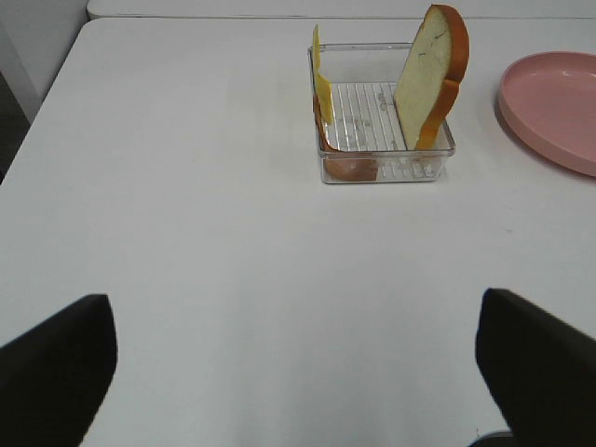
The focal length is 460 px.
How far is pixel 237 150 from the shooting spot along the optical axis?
50.7cm

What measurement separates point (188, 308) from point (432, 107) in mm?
293

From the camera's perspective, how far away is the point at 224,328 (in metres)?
0.371

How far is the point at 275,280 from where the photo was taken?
40.1cm

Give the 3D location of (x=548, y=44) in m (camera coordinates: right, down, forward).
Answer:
(0.355, -0.224, 0.655)

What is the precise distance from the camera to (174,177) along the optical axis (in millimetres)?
479

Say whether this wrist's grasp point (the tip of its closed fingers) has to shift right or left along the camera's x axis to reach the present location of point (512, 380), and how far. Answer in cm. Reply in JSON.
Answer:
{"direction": "right", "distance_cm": 4.9}

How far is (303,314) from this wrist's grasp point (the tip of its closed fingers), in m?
0.267

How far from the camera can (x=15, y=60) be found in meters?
0.527

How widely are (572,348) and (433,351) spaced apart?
29.4cm

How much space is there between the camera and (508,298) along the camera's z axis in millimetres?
110

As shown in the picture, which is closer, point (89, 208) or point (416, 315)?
point (416, 315)

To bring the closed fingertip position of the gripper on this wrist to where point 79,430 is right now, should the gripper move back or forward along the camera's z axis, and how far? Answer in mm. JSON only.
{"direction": "back", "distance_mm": 18}

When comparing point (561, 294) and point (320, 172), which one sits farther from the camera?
point (320, 172)

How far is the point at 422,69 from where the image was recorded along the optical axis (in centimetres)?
47.9

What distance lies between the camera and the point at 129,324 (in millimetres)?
372

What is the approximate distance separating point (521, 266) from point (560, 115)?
0.234 meters

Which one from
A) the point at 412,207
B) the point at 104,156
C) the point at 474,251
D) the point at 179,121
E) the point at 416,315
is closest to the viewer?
the point at 416,315

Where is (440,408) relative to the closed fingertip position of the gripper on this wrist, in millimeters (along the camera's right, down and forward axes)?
(105, 117, 214)

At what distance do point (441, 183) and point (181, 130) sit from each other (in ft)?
0.962

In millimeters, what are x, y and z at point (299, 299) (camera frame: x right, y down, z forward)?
(3, 82, 389)

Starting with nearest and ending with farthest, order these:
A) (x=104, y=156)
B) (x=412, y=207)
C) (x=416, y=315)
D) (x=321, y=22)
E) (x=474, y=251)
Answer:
(x=416, y=315) → (x=474, y=251) → (x=412, y=207) → (x=104, y=156) → (x=321, y=22)

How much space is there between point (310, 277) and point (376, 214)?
9.9 centimetres

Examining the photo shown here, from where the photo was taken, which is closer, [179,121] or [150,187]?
[150,187]

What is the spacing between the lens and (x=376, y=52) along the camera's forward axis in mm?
601

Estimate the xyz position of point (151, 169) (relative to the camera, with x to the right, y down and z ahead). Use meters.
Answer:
(-0.152, -0.035, 0.485)

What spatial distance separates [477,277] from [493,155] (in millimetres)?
167
